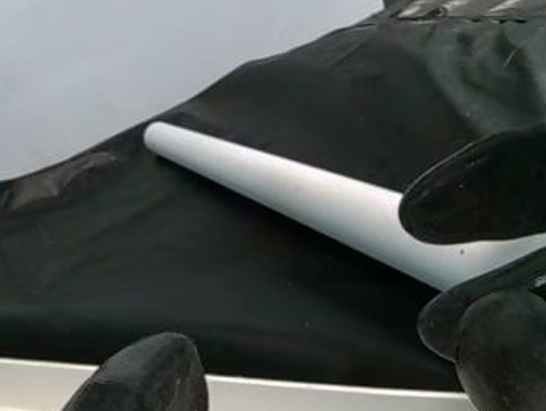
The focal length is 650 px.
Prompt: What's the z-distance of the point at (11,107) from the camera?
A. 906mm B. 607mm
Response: B.

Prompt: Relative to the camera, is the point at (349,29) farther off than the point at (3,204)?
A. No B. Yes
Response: B.

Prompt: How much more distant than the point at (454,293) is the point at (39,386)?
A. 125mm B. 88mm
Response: A.

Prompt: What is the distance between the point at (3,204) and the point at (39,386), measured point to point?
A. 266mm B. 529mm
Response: A.

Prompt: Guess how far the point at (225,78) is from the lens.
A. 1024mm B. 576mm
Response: B.

